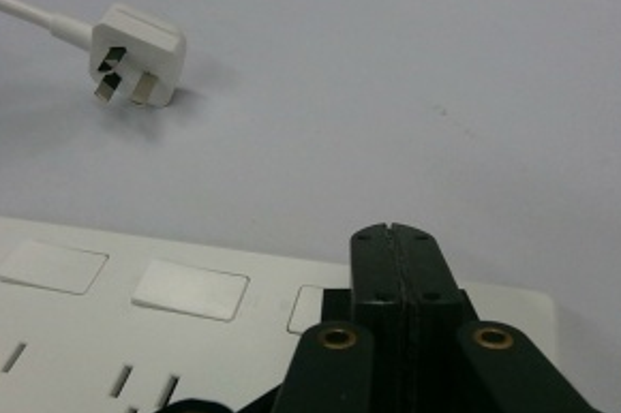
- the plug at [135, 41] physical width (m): 0.038
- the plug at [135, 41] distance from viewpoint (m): 0.193
